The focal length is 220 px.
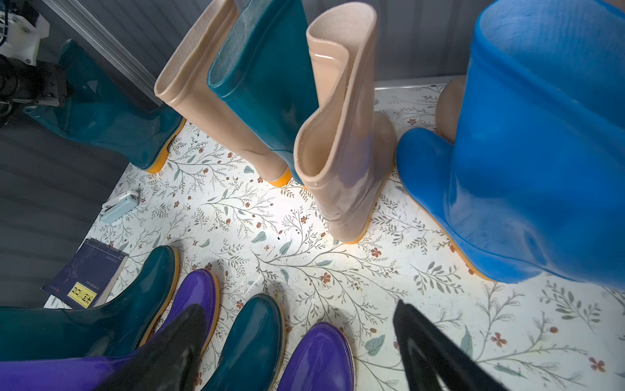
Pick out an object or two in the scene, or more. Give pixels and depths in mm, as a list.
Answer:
- bright blue boot (524, 169): 142 mm

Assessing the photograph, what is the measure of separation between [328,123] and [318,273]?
0.910ft

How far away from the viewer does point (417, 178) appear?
0.337m

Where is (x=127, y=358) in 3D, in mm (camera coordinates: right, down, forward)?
(-225, 200, 282)

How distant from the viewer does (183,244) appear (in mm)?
491

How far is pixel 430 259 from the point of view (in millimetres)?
327

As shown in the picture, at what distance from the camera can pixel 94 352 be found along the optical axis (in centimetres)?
34.5

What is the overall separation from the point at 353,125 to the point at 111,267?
0.648 meters

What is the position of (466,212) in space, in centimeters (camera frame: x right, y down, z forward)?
(17.4, 2.0, 23.1)

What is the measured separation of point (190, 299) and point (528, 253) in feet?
1.470

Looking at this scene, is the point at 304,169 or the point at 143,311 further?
the point at 143,311

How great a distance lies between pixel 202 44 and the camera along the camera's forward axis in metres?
0.262

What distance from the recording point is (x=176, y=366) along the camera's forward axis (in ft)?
0.253

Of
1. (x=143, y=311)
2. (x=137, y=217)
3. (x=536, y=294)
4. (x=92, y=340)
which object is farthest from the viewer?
(x=137, y=217)

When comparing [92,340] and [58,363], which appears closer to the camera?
[58,363]

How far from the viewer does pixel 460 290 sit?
0.984 ft

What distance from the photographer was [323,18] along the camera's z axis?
0.619 feet

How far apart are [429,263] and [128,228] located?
691 mm
